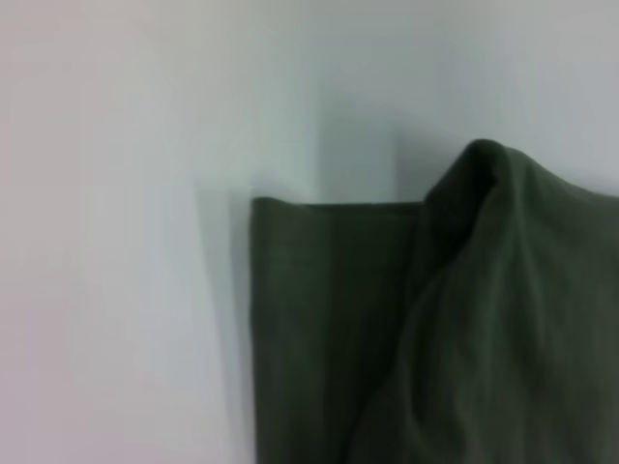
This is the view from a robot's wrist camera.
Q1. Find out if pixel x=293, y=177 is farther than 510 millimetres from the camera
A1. nope

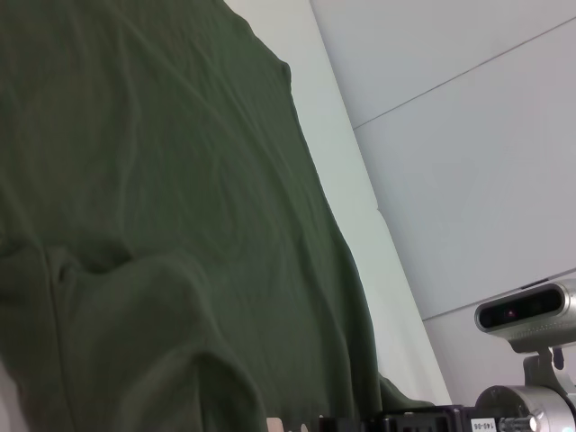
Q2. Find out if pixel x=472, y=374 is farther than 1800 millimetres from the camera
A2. nope

